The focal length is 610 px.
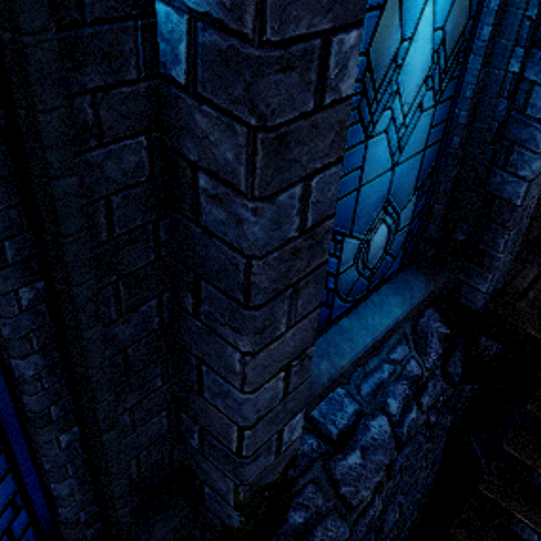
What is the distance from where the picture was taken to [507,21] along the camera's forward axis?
3521 millimetres

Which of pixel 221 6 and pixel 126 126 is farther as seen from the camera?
pixel 126 126

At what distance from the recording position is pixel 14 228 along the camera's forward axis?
190 cm

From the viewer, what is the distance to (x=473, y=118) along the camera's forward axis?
398 centimetres

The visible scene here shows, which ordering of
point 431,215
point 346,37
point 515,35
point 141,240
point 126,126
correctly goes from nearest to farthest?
1. point 346,37
2. point 126,126
3. point 141,240
4. point 515,35
5. point 431,215

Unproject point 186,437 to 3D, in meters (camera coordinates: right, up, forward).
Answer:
(-0.38, -0.83, 3.22)

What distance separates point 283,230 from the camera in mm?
2114

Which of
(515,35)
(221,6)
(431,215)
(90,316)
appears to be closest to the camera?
(221,6)

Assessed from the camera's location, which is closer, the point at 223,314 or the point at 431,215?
the point at 223,314

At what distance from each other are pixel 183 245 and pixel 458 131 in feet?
7.93

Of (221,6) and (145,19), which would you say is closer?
(221,6)

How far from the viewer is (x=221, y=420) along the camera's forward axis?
2.85 metres

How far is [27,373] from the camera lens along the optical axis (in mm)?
2242

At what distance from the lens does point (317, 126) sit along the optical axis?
194cm

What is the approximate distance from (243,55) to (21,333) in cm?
113

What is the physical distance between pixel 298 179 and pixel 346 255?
182 centimetres

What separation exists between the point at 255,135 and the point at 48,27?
559 millimetres

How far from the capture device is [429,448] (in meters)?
5.80

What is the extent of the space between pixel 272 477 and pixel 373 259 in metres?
1.60

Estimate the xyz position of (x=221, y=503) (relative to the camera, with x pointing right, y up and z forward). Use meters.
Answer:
(-0.22, -1.22, 3.33)

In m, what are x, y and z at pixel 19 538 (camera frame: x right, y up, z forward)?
(-0.99, -1.11, 2.83)

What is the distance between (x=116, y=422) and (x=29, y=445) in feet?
1.04

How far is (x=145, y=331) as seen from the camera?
8.51 ft
